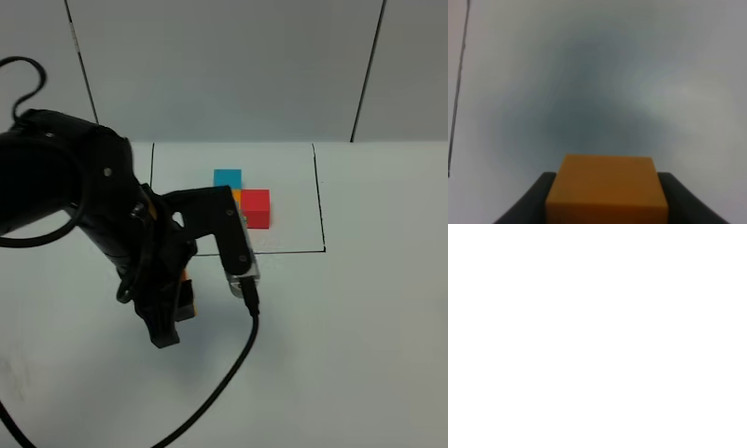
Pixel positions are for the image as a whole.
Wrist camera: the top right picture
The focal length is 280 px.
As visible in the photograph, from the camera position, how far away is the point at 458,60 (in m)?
0.271

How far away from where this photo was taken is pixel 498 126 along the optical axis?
0.907 feet

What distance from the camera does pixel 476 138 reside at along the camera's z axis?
0.281m

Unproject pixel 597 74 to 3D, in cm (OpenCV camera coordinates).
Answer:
(0.1, -3.4, 26.9)

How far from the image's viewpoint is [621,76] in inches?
10.51

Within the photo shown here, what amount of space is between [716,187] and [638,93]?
0.111 metres

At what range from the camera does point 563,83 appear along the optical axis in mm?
270

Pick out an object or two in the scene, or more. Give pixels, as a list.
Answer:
- small matte orange cube [607,189]

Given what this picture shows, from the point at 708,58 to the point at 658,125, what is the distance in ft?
0.245

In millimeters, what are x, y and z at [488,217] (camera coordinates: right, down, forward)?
(-111, 109, 293)

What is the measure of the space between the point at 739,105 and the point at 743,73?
1.15 inches

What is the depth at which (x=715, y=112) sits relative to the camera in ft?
0.857

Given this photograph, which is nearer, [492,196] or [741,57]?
[741,57]

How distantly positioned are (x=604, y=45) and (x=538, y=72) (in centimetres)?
6.7

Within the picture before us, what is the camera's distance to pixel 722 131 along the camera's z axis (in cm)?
25.9

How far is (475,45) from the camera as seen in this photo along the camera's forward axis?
269 millimetres
